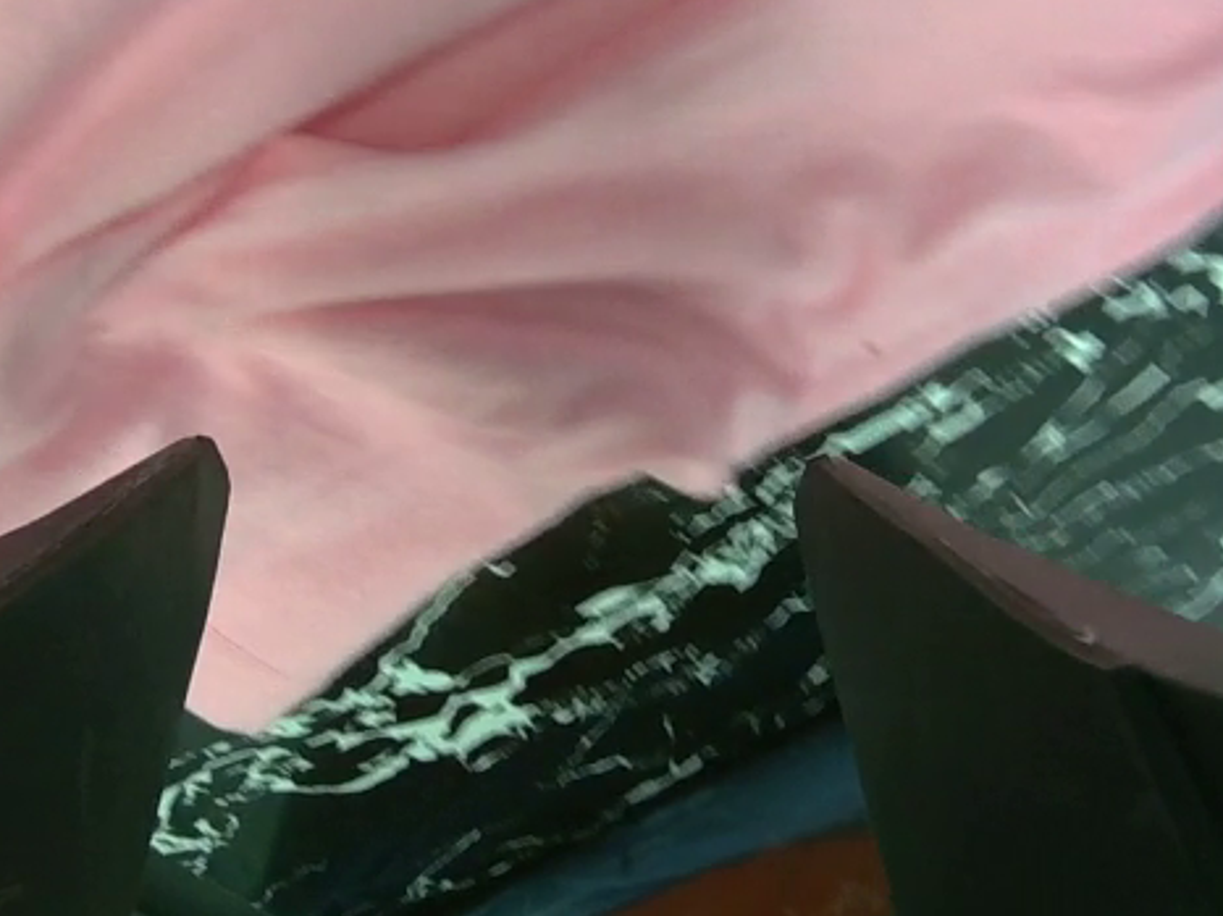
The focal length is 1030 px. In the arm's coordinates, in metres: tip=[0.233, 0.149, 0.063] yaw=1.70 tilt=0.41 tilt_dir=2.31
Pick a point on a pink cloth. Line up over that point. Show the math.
Pink cloth: at (481, 111)
Going straight down, the gripper lands at: (415, 306)
Gap right in the picture ~ 0.014 m
Gap up in the picture ~ 0.035 m
Picture right, in the arm's axes = (cos(yaw), sin(yaw)) = (cos(1.70), sin(1.70)) = (-0.129, 0.992)
Picture up, in the arm's axes = (-sin(yaw), cos(yaw)) = (-0.992, -0.129)
Move = gap right * picture right + gap up * picture up = 0.014 * (-0.129, 0.992) + 0.035 * (-0.992, -0.129) = (-0.037, 0.009) m
New position = tip + move = (0.233, 0.149) + (-0.037, 0.009) = (0.196, 0.158) m
Distance to move = sqrt((-0.037)**2 + 0.009**2) = 0.038 m
Already lined up (within 0.02 m)? 0.038 >= 0.02, so no
